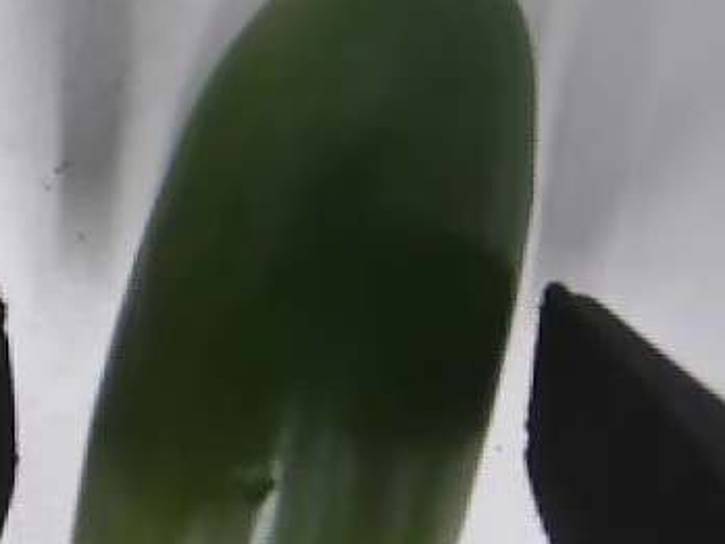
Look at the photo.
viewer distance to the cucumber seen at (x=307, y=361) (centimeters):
11
